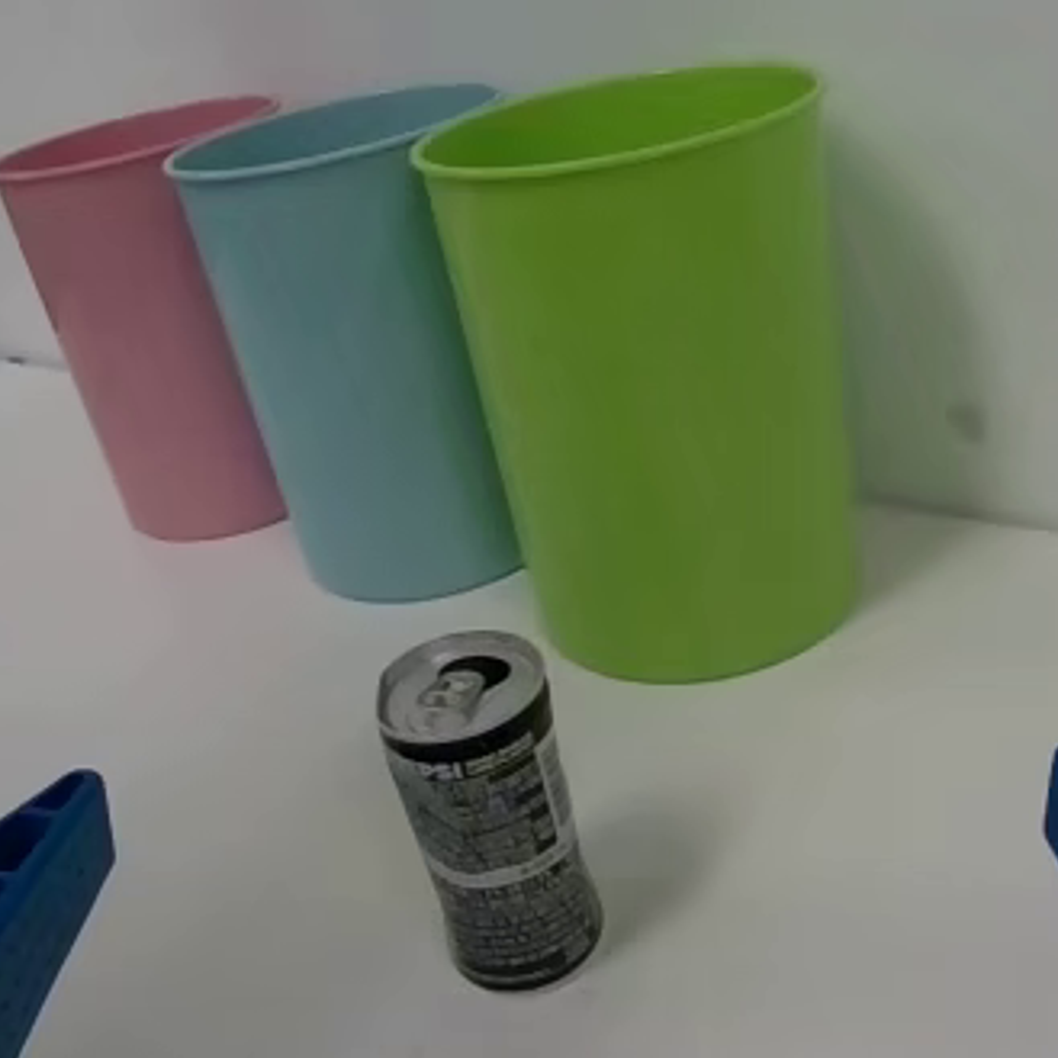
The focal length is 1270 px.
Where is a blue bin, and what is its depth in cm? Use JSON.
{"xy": [326, 268], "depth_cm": 54.3}
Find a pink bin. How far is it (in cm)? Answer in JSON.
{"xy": [101, 229], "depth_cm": 64.0}
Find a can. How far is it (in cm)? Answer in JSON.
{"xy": [471, 744], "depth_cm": 35.3}
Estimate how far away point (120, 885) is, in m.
0.471
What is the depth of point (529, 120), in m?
0.563
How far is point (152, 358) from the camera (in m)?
0.671
